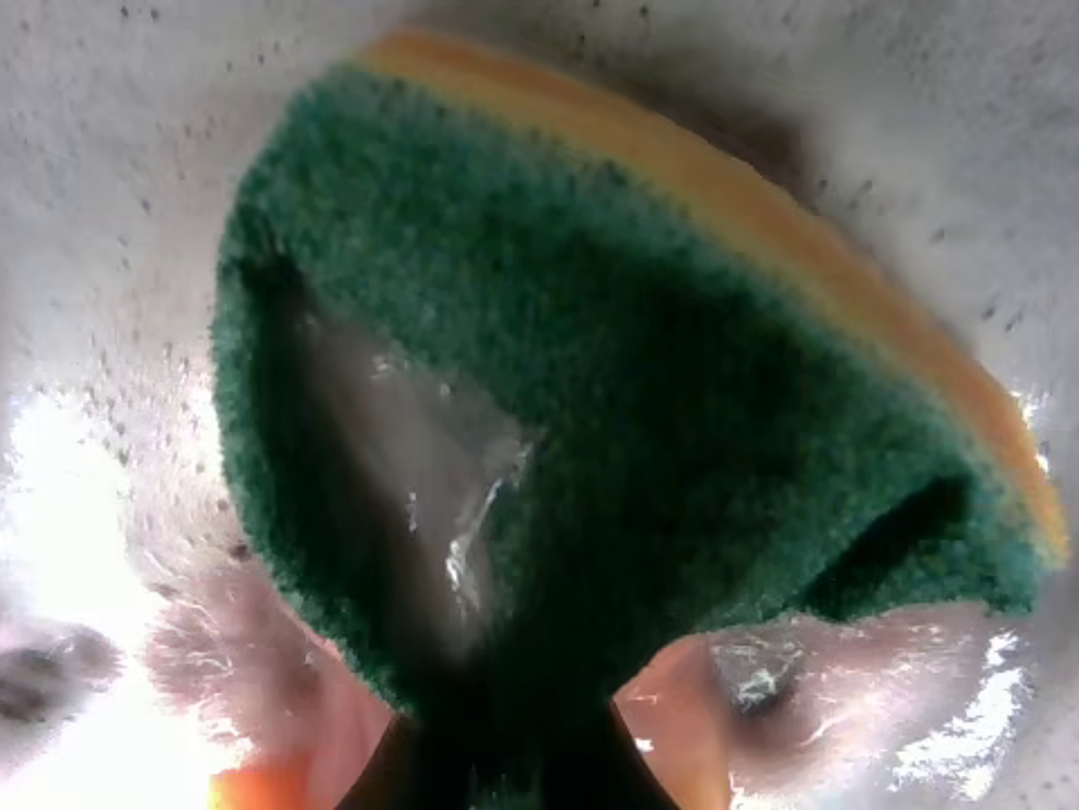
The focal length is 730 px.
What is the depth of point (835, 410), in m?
0.067
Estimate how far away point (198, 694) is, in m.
0.105
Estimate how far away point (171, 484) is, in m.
0.092
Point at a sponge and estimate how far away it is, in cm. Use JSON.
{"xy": [648, 428], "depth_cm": 7.1}
